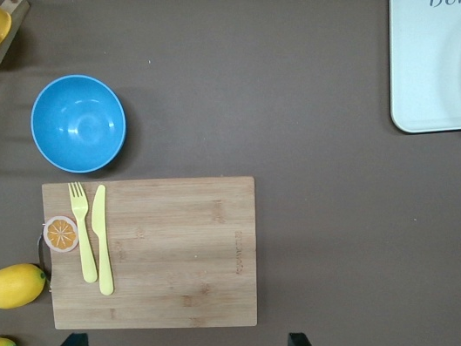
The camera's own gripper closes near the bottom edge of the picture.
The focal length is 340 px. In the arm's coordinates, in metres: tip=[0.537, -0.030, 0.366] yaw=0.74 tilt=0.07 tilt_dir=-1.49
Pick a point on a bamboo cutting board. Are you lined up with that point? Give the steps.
Bamboo cutting board: pixel (181, 234)
Going straight down, the gripper lands at: (213, 219)
Gap right in the image ~ -0.051 m
Gap up in the image ~ -0.023 m
Image right, in the arm's axes = (cos(yaw), sin(yaw)) = (cos(0.74), sin(0.74)) = (0.738, 0.674)
Image up, in the arm's axes = (-sin(yaw), cos(yaw)) = (-0.674, 0.738)
Move = gap right * image right + gap up * image up = -0.051 * (0.738, 0.674) + (-0.023) * (-0.674, 0.738) = (-0.022, -0.051) m
Target = tip + move = (0.537, -0.030) + (-0.022, -0.051) = (0.515, -0.081) m
Distance to move = sqrt((-0.022)**2 + (-0.051)**2) = 0.056 m
Lined up (within 0.02 m)? 0.056 >= 0.02, so no
